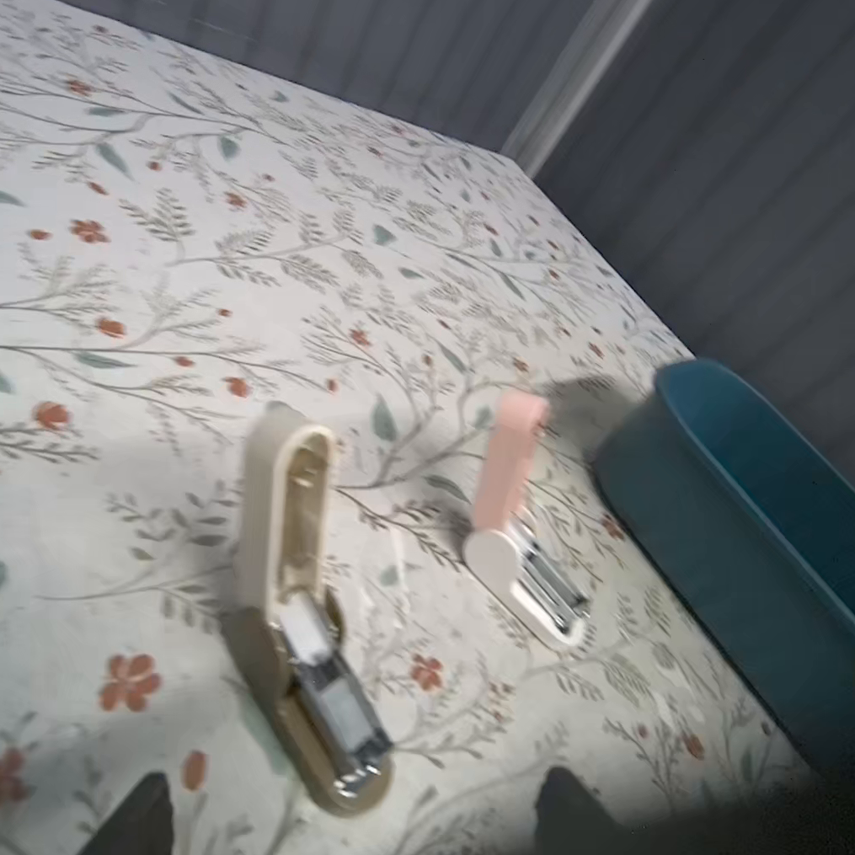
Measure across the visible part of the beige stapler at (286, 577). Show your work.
Physical span ~ 10.7 cm
Opposite edges: (257, 420), (330, 812)
Apparent span = sqrt((330 - 257)**2 + (812 - 420)**2) = 399 px
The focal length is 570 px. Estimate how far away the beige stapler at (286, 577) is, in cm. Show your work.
Depth = focal length * physical span / apparent span = 570 * 10.7 / 399 = 15.3 cm
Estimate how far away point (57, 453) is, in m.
0.19
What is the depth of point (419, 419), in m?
0.30
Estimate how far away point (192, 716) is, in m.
0.17
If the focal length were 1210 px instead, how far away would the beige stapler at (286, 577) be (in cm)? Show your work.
Depth = focal length * physical span / apparent span = 1210 * 10.7 / 399 = 32.4 cm
